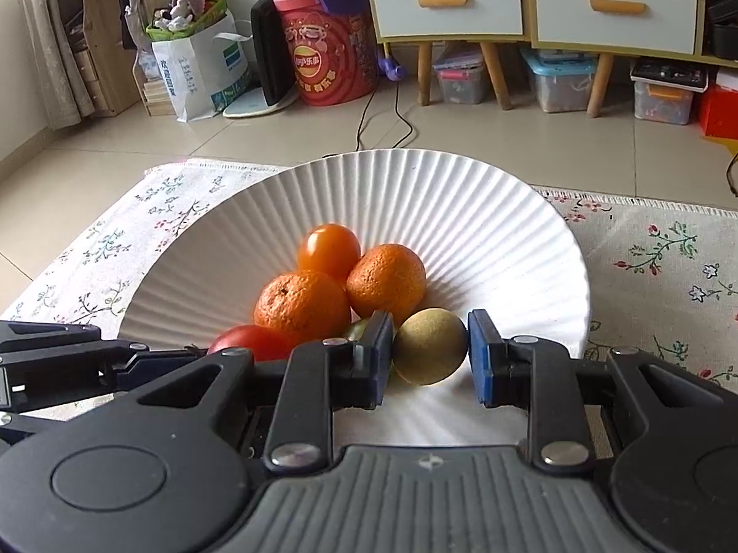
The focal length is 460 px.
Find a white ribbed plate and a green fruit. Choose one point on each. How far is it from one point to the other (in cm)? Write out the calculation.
White ribbed plate: at (492, 244), depth ≈ 20.9 cm
Green fruit: at (431, 339), depth ≈ 13.2 cm
Difference in the image plane ≈ 3.7 cm
Depth difference = 20.9 − 13.2 = 7.7 cm
Total distance = √(difference in the image plane² + depth difference²) = √(3.7² + 7.7²) = 8.5 cm
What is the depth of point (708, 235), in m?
0.226
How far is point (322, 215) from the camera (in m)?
0.252
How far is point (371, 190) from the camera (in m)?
0.254
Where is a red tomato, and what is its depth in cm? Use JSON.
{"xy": [266, 345], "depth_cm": 15.1}
